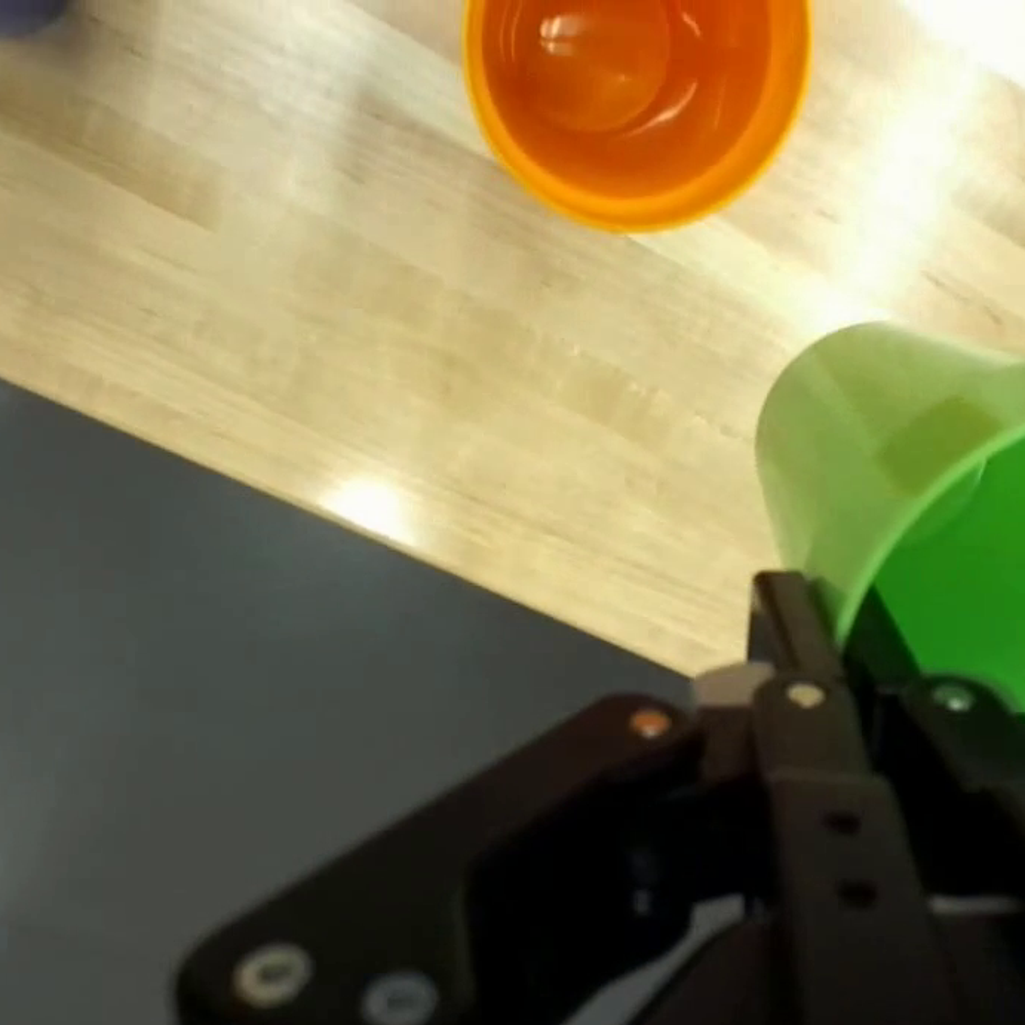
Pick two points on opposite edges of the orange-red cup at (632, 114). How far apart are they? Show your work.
True span ≈ 8.3 cm
Opposite edges: (476, 114), (794, 114)
Span in pixels = 794 - 476 = 318 px
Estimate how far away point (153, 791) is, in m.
1.674
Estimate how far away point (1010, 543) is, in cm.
25.6
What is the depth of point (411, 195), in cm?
45.0
